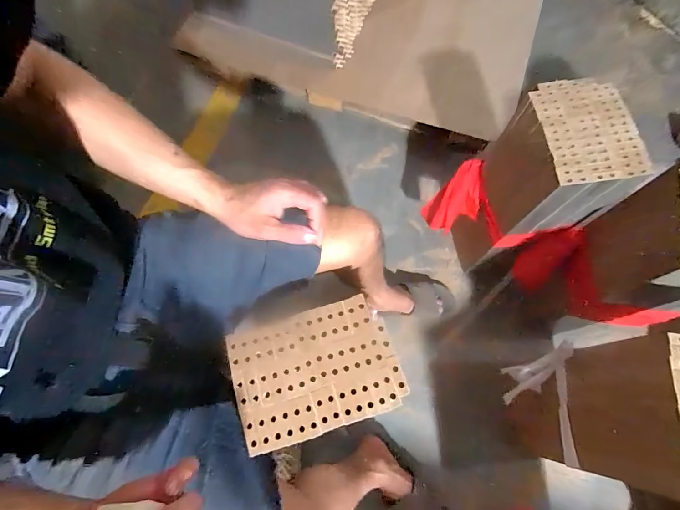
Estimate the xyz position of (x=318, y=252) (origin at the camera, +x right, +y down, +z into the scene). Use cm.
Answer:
(-3.3, -0.4, 51.4)

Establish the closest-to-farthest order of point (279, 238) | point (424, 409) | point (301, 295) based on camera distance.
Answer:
1. point (279, 238)
2. point (301, 295)
3. point (424, 409)

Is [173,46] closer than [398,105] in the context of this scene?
Yes

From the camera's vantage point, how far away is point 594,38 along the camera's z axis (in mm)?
1253

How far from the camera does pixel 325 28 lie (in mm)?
1021

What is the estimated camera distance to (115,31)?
45.07 inches

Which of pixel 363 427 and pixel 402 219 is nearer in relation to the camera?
pixel 363 427

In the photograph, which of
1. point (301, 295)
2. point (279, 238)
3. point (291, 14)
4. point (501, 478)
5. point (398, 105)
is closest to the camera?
point (279, 238)

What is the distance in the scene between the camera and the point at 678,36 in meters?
1.198

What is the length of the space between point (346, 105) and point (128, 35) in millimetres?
773

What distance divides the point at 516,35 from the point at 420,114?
0.396 metres

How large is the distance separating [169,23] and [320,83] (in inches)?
20.98

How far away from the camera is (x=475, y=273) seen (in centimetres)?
95.9

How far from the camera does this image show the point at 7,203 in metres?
0.261

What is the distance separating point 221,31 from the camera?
1099 millimetres

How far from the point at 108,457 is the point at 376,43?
147.2 centimetres

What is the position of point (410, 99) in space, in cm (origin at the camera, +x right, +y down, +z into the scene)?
(28.4, -63.0, 137.4)

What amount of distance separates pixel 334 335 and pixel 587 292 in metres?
0.669

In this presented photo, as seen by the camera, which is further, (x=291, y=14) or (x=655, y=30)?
(x=655, y=30)

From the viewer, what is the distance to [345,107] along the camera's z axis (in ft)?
3.872

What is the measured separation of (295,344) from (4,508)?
0.299 meters

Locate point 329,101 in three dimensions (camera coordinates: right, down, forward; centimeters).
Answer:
(-3.7, -53.1, 117.5)

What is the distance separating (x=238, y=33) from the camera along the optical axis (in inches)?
42.92
